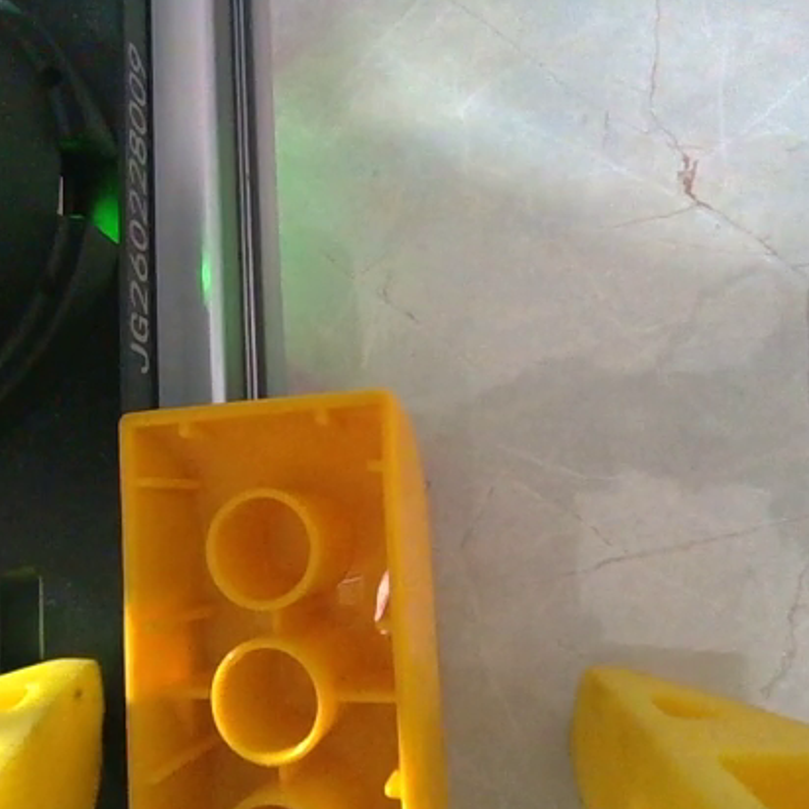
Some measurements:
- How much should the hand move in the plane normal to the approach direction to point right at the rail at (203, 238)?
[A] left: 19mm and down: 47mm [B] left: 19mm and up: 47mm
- B
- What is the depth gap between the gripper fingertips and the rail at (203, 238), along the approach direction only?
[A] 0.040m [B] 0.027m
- A
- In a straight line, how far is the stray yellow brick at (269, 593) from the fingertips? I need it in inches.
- 0.7in.
